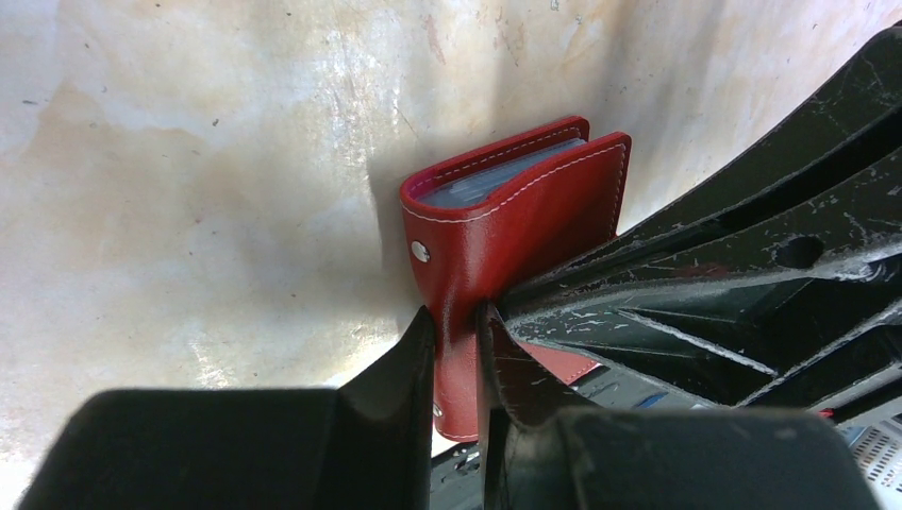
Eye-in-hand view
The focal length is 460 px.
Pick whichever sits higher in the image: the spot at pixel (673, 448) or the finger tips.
The finger tips
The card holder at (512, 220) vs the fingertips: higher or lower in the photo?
Higher
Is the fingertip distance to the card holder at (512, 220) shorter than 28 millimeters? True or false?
False
